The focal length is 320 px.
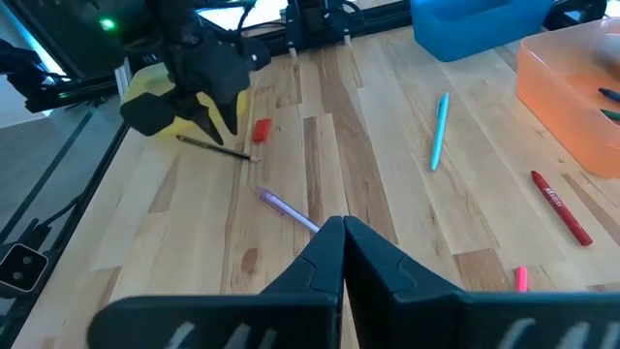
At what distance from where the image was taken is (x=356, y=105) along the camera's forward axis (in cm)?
47.0

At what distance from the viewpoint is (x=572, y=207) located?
29.7cm

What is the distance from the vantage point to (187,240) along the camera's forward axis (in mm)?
361

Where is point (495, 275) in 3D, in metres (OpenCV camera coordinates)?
(0.154, 0.087, 0.269)

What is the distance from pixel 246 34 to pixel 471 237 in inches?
25.89

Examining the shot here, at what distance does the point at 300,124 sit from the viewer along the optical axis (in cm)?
46.4

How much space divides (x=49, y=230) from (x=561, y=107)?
0.629 metres

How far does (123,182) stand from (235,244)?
0.761 feet

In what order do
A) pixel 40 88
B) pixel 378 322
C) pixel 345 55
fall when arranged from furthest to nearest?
pixel 40 88, pixel 345 55, pixel 378 322

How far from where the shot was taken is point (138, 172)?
0.466m

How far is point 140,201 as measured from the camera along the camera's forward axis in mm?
422

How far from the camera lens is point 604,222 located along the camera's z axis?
28.0 cm

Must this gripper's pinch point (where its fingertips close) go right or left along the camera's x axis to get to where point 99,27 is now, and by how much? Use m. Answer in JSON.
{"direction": "left", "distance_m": 0.181}

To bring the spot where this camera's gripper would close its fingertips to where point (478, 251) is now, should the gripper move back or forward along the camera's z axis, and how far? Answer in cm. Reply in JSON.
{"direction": "forward", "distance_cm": 17.7}

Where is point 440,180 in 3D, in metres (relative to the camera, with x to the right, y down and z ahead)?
(0.137, 0.007, 0.347)

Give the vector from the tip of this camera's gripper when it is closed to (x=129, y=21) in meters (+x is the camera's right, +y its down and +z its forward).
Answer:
(-0.154, -0.136, 0.130)

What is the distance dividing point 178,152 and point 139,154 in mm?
73

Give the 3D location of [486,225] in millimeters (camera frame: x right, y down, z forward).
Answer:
(164, 49, 302)

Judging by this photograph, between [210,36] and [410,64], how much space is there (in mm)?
330

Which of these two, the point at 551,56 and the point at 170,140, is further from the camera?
the point at 170,140

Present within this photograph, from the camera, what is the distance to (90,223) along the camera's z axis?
16.24 inches

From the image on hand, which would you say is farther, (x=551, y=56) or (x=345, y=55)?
(x=345, y=55)

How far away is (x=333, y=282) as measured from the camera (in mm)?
63

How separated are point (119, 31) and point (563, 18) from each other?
603mm

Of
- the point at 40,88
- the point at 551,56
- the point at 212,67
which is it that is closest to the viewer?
the point at 212,67

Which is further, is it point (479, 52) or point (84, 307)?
point (479, 52)

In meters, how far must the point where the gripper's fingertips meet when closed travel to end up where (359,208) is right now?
0.238
